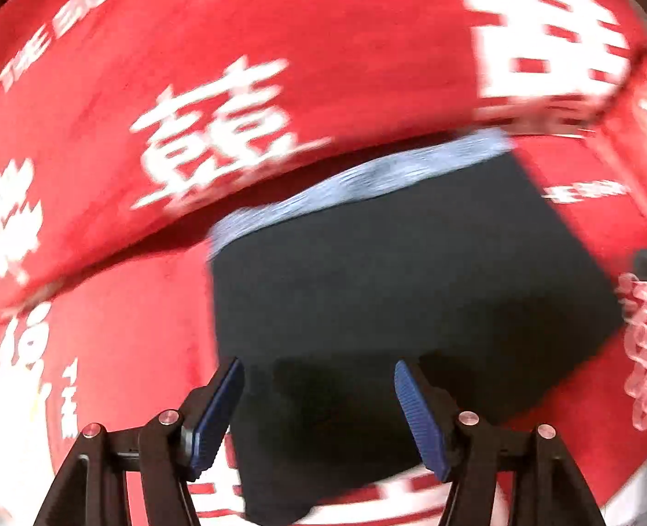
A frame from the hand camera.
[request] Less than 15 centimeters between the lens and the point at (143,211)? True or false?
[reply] false
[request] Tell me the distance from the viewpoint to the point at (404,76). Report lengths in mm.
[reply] 205 millimeters
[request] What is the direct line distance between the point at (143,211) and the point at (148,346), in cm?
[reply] 15.1 centimeters
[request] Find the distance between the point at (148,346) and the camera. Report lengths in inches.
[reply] 10.5 inches
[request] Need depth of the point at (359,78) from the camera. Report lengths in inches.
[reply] 8.0 inches
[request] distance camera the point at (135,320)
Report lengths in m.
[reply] 0.284 meters
